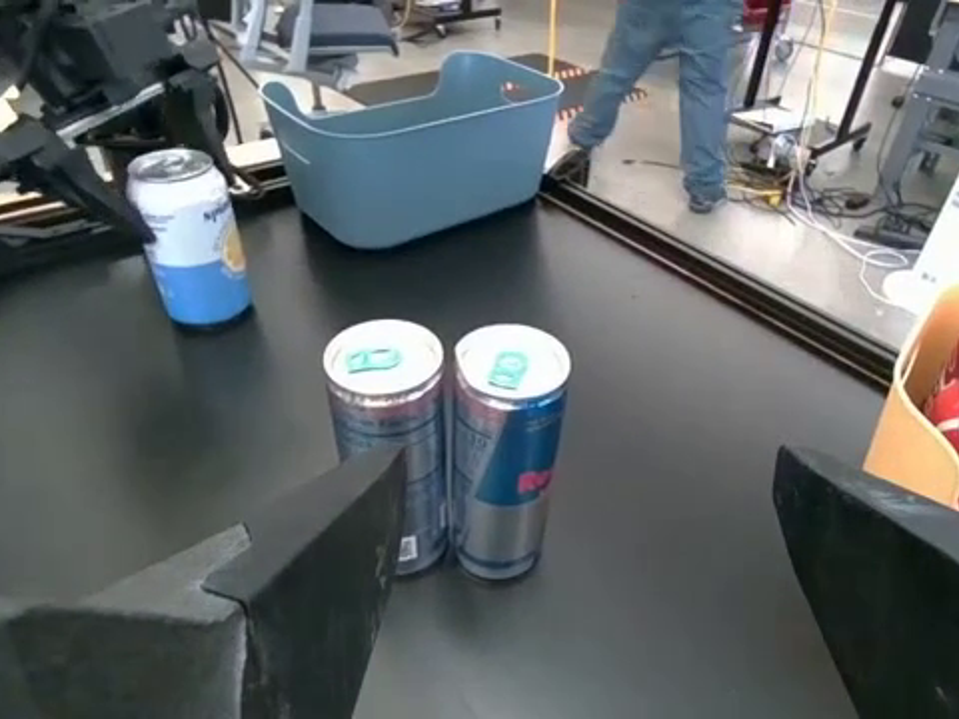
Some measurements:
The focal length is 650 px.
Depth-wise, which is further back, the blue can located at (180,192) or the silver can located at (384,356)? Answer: the blue can
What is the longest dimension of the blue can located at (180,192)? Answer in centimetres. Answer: 13.3 cm
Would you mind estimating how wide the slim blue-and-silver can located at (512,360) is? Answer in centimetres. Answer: 4.8 cm
